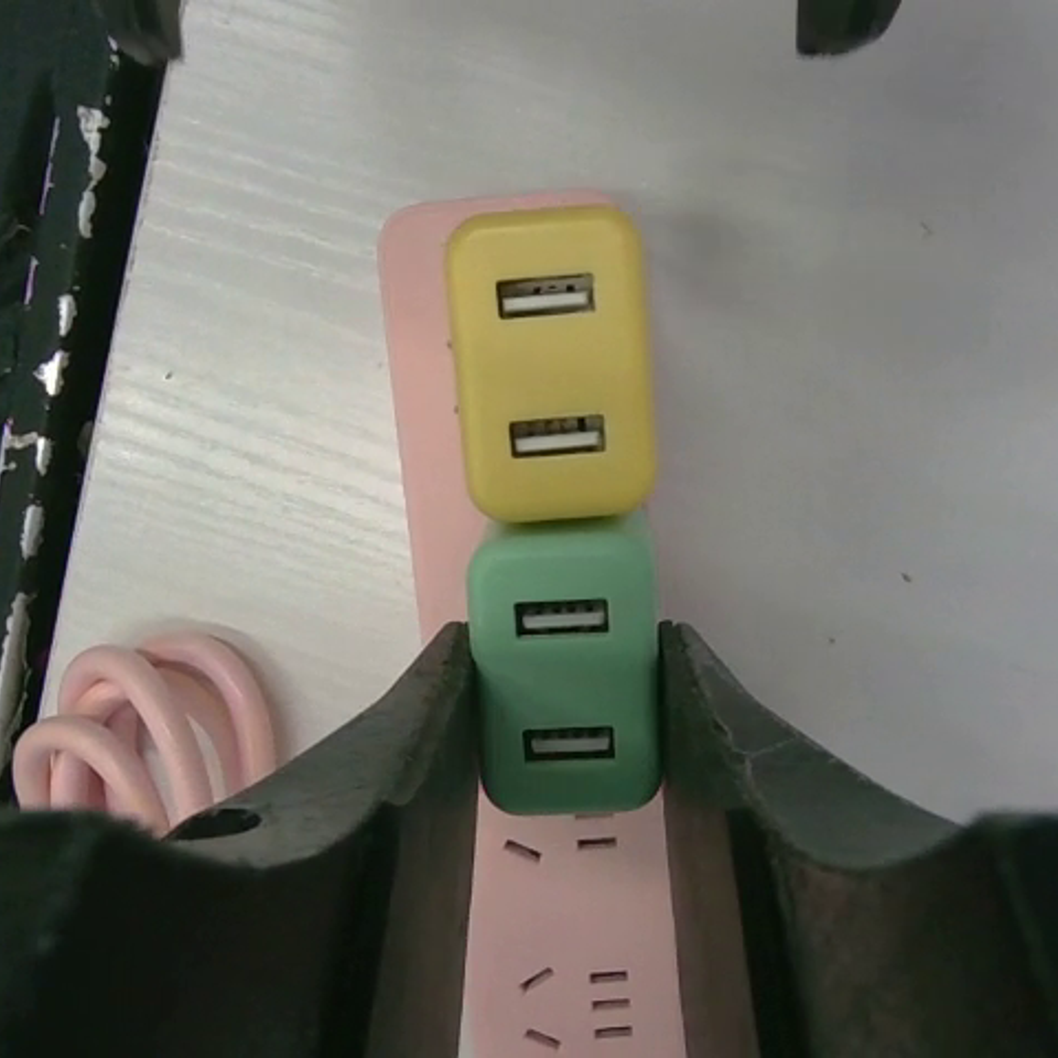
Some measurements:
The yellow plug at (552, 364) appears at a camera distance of 12.1 cm.
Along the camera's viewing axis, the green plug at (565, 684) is 12.7 cm out.
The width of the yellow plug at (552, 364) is 2.5 cm.
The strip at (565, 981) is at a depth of 18.7 cm.
